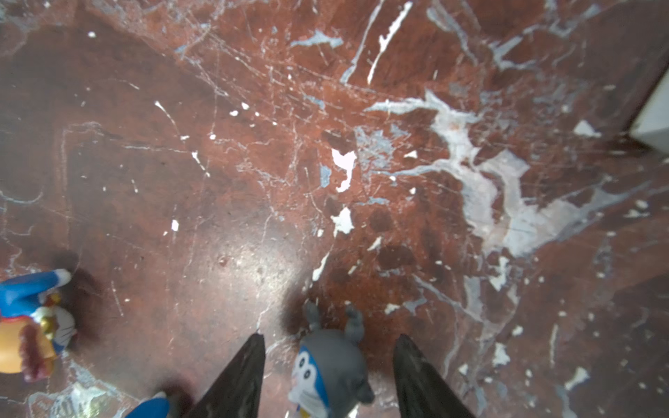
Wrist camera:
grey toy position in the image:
(333, 365)
